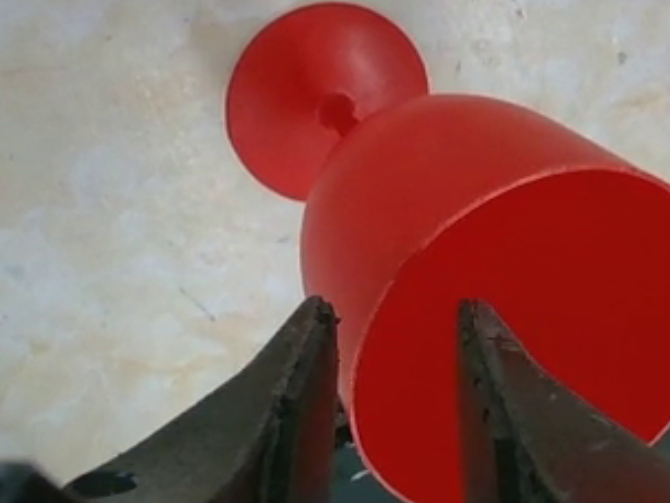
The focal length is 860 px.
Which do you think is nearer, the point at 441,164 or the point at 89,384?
the point at 441,164

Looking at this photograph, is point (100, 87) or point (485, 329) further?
point (100, 87)

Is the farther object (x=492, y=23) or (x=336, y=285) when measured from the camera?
(x=492, y=23)

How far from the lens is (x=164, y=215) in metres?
0.312

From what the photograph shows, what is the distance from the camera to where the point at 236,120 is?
0.991ft

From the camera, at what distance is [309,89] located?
0.994 ft

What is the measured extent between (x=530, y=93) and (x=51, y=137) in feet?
0.576

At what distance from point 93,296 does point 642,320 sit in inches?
8.01

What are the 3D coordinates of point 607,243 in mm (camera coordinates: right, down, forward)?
(61, -2, 188)

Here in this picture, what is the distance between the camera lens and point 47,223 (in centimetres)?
30.3

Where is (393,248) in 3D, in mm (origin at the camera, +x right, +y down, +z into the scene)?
(10, -1, 151)

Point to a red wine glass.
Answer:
(514, 276)

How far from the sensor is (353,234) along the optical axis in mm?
164

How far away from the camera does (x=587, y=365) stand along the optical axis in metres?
0.193

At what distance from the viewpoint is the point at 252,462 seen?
8.2 cm

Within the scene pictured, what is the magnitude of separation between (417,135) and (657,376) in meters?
0.076

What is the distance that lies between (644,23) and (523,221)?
0.173 meters

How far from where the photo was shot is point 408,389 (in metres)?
0.187
